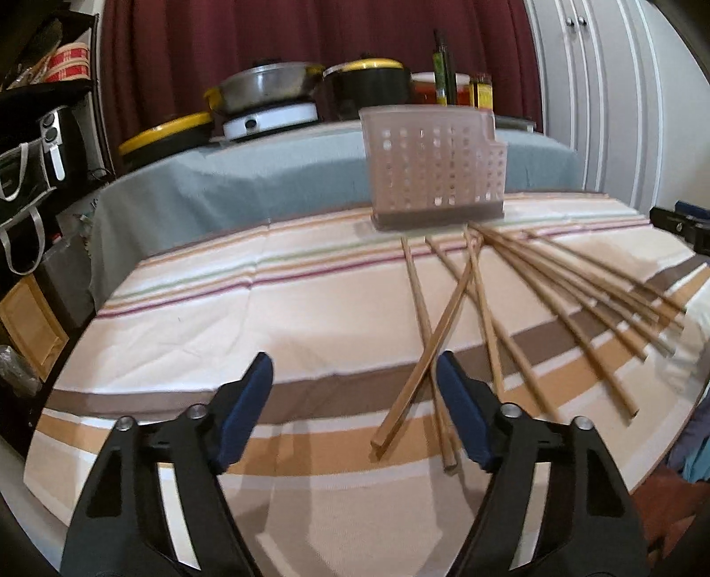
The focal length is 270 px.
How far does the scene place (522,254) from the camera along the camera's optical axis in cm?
24.3

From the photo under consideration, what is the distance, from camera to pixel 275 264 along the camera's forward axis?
0.290m

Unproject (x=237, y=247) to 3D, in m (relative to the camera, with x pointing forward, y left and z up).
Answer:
(0.348, 0.162, 0.054)

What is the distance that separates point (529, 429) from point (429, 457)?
2.66 inches

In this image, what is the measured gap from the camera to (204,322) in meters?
0.219

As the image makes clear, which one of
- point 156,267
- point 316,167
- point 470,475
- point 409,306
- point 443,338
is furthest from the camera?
point 316,167

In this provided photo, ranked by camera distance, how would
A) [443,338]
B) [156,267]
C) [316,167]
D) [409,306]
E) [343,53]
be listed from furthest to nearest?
[343,53] → [316,167] → [156,267] → [409,306] → [443,338]

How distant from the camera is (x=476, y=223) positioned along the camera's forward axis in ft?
1.065

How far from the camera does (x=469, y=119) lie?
24.9cm

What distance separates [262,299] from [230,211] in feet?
1.171

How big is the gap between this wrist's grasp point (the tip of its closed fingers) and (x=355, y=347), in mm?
50

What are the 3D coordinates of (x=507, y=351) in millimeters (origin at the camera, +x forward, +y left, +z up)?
(157, -100, -42)

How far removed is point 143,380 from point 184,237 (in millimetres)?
450

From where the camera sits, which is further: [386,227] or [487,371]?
[386,227]

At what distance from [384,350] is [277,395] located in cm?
7.4

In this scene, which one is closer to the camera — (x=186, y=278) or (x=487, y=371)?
(x=487, y=371)

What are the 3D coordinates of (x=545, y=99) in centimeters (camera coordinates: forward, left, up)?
(75.9, -83.1, 82.2)

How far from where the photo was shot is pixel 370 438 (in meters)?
0.125

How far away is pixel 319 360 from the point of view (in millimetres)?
174

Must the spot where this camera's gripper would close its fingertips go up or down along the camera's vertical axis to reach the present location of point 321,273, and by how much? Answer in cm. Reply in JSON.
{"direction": "up", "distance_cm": 4.8}

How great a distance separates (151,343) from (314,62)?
1.082 meters

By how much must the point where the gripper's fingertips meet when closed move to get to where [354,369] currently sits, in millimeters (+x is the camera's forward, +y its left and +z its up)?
(34, 0, -16)

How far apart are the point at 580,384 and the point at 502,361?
59mm

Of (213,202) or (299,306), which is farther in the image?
(213,202)

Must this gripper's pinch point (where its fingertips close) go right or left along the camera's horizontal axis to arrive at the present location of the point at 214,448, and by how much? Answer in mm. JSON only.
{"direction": "left", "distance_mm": 38}

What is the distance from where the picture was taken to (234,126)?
0.523m

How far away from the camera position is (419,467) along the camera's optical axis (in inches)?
4.26
